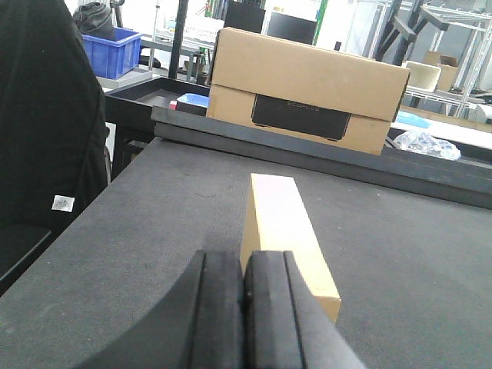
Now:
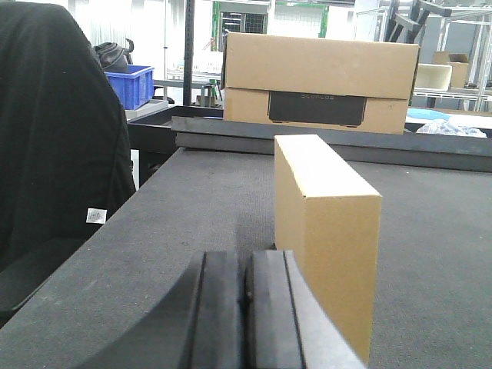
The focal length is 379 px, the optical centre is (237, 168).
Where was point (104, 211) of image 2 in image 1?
[72, 199]
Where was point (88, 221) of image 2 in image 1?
[53, 208]
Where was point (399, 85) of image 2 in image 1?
[384, 106]
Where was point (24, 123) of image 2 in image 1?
out of view
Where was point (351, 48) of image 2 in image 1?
[343, 62]
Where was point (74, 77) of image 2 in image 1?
[54, 55]
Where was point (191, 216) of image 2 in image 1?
[159, 230]
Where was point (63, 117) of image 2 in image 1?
[38, 96]
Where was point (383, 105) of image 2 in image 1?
[365, 122]
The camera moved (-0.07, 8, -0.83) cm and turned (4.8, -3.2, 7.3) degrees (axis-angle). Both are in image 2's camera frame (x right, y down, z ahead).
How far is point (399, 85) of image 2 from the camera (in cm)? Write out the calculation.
In image 1: (384, 106)
Lens distortion: small
With the camera's turn undone = (384, 106) rotated by (-4.8, 3.2, -7.3) degrees = (400, 117)
Disparity in y = 117 - 85 = 32 px
Pixels from centre = 117 - 168 = -51 px
Depth = (focal length · move down - pixels from centre · move ahead) / disparity = (379 · 8 - (-51) · (-0.83)) / 32 = (3032 - 42.33) / 32 = 2989.67 / 32 = 93.4 cm
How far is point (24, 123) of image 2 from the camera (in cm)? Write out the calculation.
In image 1: out of view, so can't triangulate
Estimated depth ≈ 81.8 cm
